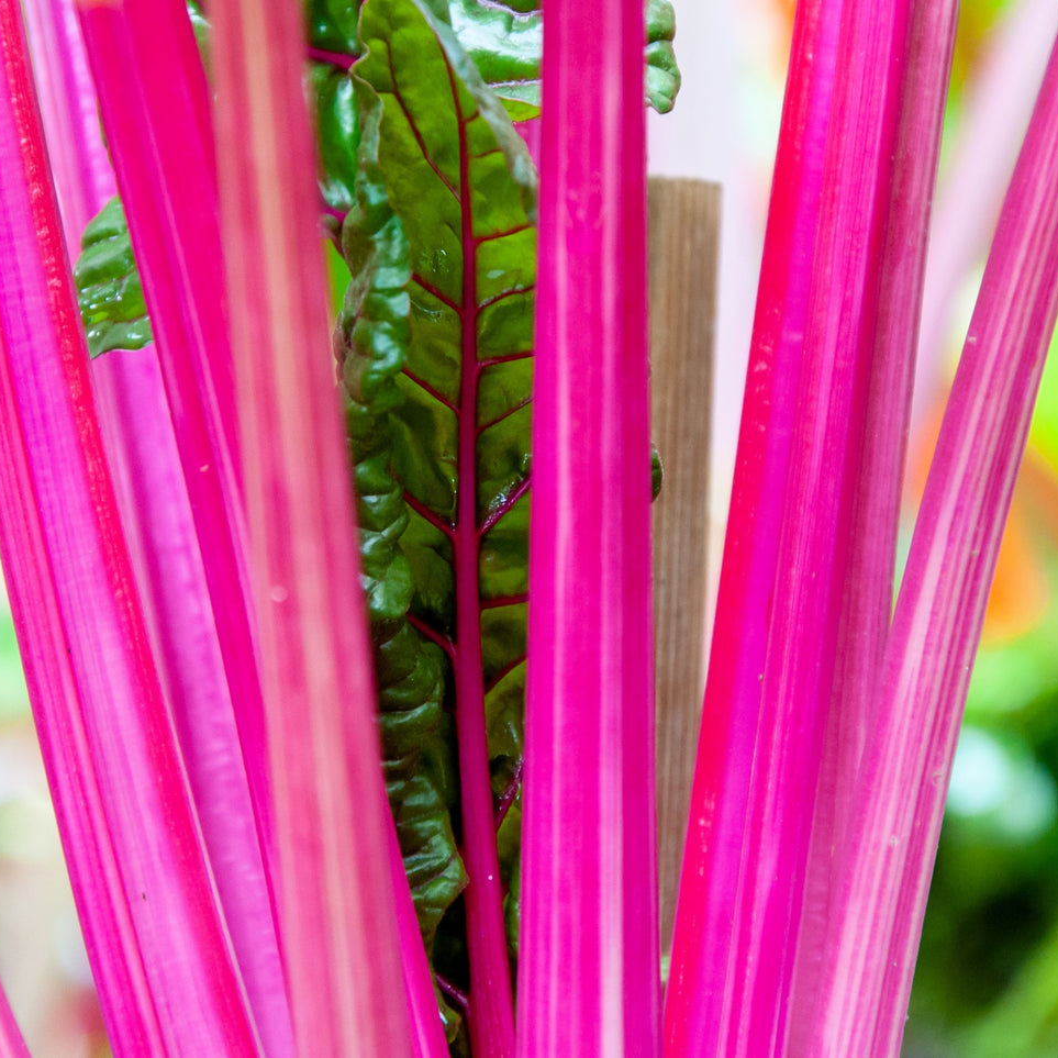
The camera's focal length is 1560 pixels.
the wooden stake located at (679, 488) compared to the green leaf in background located at (389, 565), nearer: The green leaf in background
point (604, 29) compared to point (856, 232), nearer: Point (604, 29)
point (35, 240) camera range: 25.8 cm
range to point (119, 654): 25.8 cm
